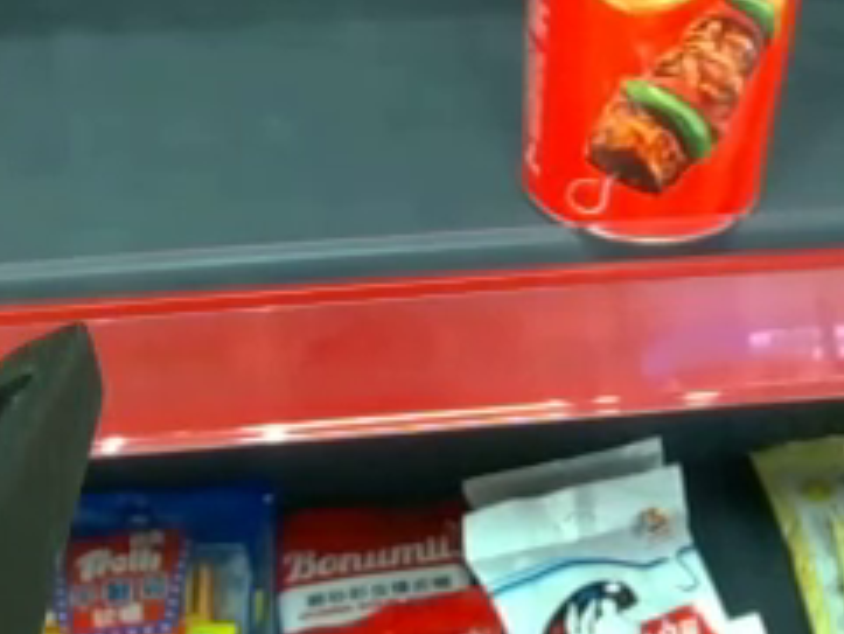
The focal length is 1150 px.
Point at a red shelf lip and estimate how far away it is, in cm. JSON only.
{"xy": [397, 352], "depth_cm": 28.7}
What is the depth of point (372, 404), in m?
0.29
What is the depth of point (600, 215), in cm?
28.9
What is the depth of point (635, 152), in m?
0.28
